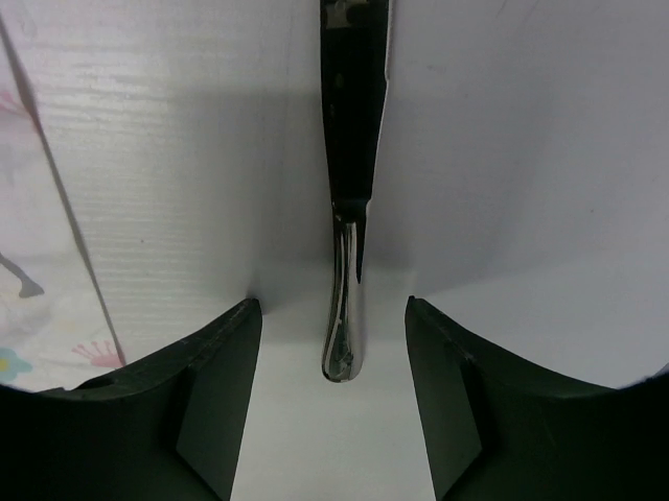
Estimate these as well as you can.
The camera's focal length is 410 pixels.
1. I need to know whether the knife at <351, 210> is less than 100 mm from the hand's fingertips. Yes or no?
yes
